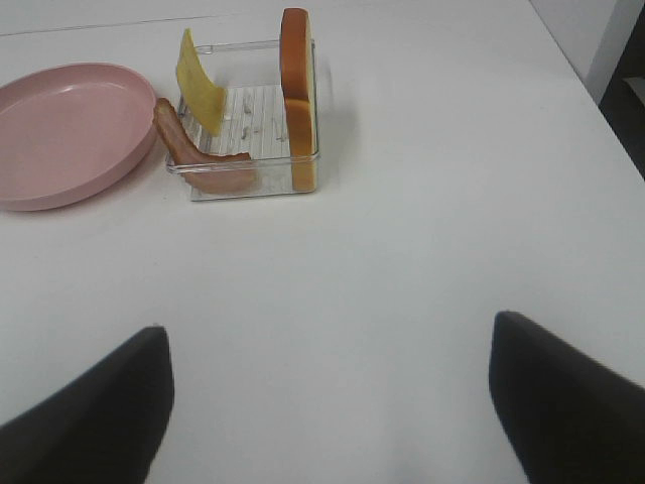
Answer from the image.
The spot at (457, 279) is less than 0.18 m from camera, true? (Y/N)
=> N.
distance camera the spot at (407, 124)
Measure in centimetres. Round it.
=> Approximately 51 cm.
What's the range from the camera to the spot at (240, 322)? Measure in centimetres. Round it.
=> It's roughly 38 cm from the lens.
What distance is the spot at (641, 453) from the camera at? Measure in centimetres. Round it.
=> It's about 7 cm away.
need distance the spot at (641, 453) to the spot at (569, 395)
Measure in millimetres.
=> It's about 19 mm.
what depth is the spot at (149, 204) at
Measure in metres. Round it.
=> Roughly 0.46 m.
